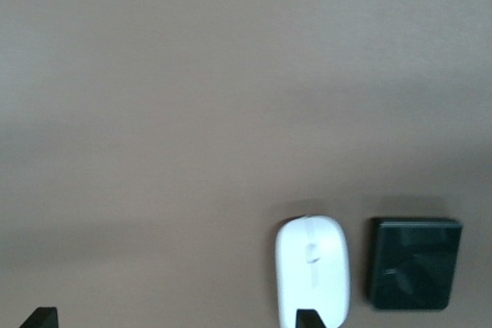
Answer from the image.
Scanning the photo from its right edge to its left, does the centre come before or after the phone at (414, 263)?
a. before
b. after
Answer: b
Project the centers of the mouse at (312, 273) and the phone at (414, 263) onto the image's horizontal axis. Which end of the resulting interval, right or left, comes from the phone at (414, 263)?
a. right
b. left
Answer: a
